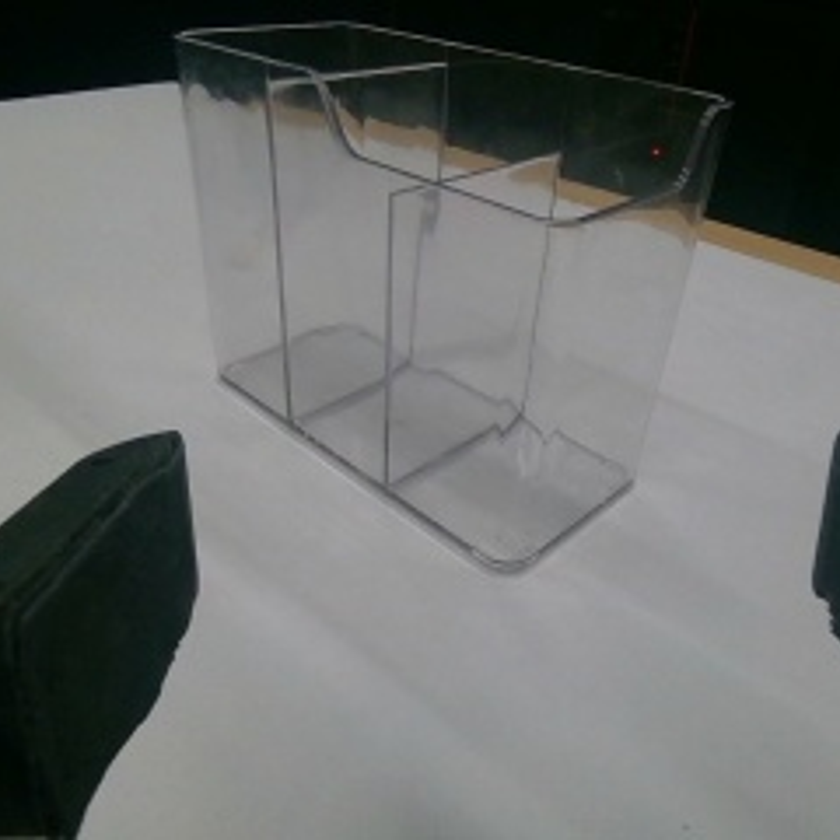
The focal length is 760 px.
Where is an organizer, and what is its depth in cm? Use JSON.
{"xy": [453, 190], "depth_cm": 14.2}
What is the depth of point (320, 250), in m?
0.18
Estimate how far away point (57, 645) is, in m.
0.06
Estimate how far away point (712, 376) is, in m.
0.27
